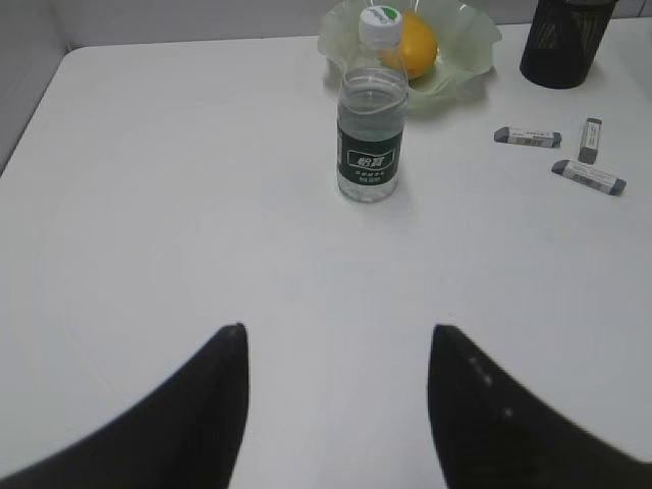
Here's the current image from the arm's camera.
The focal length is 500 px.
You're trying to reach the bottle cap. Move left or right?
Right!

The bottle cap: still ahead of the fingertips after they advance 70 centimeters in the direction they face? Return a boolean.
false

How much up-down offset separates the bottle cap from the TCP's approach line in the tool frame?
The bottle cap is 8.2 centimeters up.

